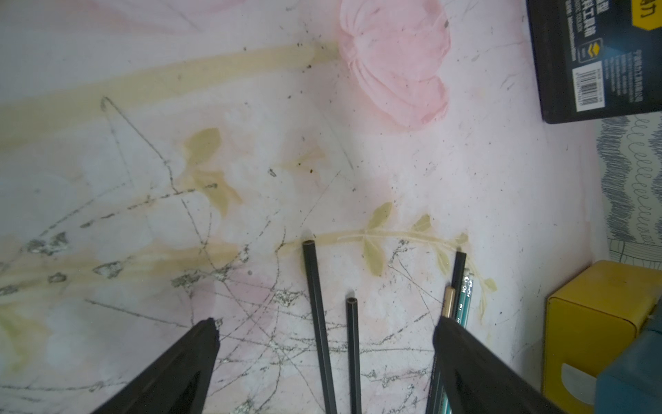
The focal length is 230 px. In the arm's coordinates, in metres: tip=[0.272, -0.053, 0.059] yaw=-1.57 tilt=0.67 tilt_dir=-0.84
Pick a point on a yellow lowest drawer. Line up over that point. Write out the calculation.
Yellow lowest drawer: pixel (598, 311)
Spot straight below the gripper: (288, 293)
Error right in the picture: about 0.357 m
Error up in the picture: about -0.077 m
Picture right, in the arm's axes = (cos(yaw), sin(yaw)) = (cos(-1.57), sin(-1.57)) = (0.001, -1.000)
Picture up, in the arm's axes = (-sin(yaw), cos(yaw)) = (1.000, 0.001)
Move = error right * picture right + error up * picture up = 0.357 * (0.001, -1.000) + (-0.077) * (1.000, 0.001) = (-0.077, -0.357) m
Goal = tip + move = (0.272, -0.053) + (-0.077, -0.357) = (0.195, -0.410) m
Length of the move = sqrt((-0.077)^2 + (-0.357)^2) = 0.365 m
Lined up already (within 0.02 m)? 0.365 >= 0.02, so no
